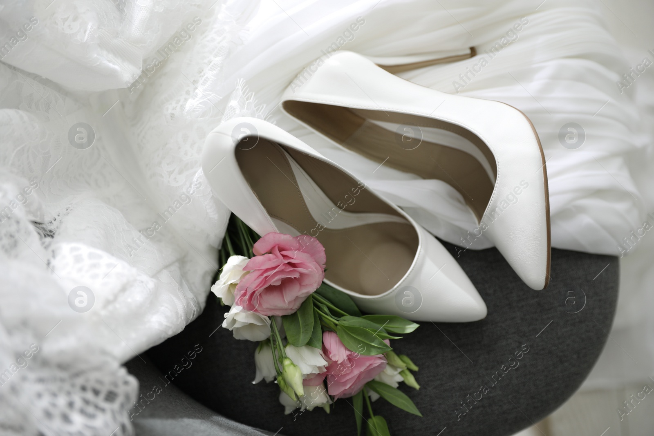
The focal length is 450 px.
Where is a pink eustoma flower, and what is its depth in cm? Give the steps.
Location: (281, 274)
Opposite edges: (243, 308), (318, 241)
Span in pixels = sqrt((318 - 243)**2 + (308 - 241)**2) = 101 px
Real span ~ 6.2 cm
Depth = focal length * real span / span in pixels = 450 * 6.2 / 101 = 27.6 cm
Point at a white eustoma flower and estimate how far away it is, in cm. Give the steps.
Location: (307, 399)
Opposite edges: (282, 404), (328, 396)
Span in pixels = sqrt((328 - 282)**2 + (404 - 396)**2) = 47 px
Real span ~ 3.2 cm
Depth = focal length * real span / span in pixels = 450 * 3.2 / 47 = 30.6 cm
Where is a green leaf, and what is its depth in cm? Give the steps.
Location: (367, 326)
Opposite edges: (341, 318), (400, 338)
Span in pixels = sqrt((400 - 341)**2 + (338 - 318)**2) = 62 px
Real span ~ 4.2 cm
Depth = focal length * real span / span in pixels = 450 * 4.2 / 62 = 30.5 cm
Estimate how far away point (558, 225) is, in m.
0.348
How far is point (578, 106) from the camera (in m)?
0.355
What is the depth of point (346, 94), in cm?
34.4
